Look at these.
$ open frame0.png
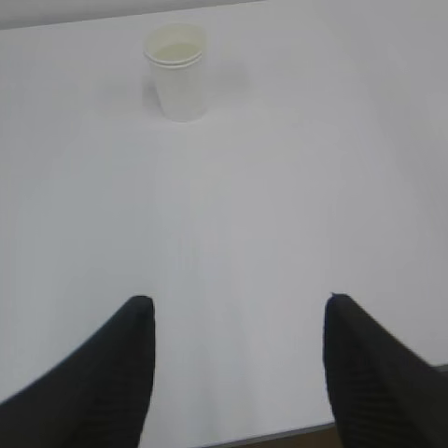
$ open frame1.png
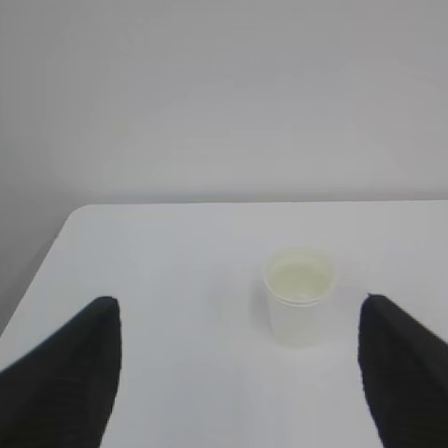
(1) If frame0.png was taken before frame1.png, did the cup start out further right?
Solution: No
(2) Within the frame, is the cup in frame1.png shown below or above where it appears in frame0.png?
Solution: Below
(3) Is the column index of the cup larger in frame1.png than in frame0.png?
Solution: Yes
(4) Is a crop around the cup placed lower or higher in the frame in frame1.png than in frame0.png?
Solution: Lower
